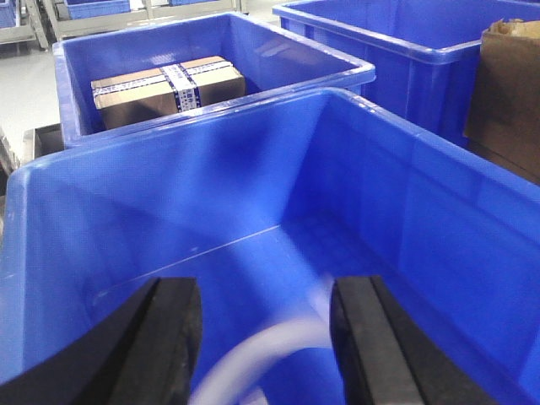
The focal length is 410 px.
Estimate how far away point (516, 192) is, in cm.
27.5
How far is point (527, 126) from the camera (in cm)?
50.4
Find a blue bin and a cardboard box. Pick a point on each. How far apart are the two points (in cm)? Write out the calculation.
Blue bin: at (274, 58), depth: about 70.5 cm
Cardboard box: at (153, 93), depth: about 74.1 cm
Gap across the image: about 22.1 cm
Depth gap = 74.1 - 70.5 = 3.6 cm
Straight-line distance = sqrt(gap across the image^2 + depth gap^2) = sqrt(22.1^2 + 3.6^2) = 22.4 cm
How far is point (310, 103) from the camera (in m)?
0.455
